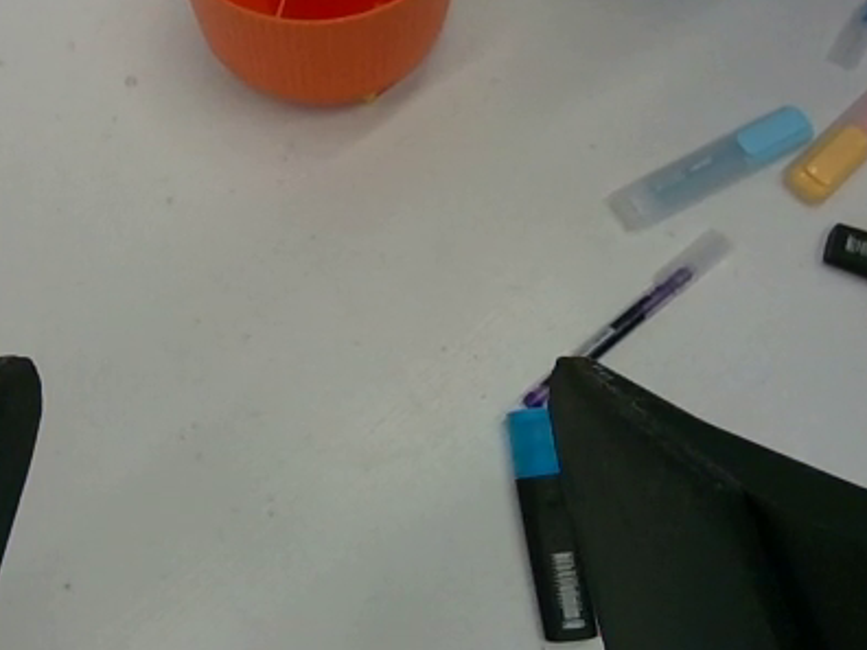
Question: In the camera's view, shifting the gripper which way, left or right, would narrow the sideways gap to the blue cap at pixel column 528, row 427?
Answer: right

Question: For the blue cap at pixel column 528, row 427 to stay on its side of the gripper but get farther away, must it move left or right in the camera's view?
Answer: right

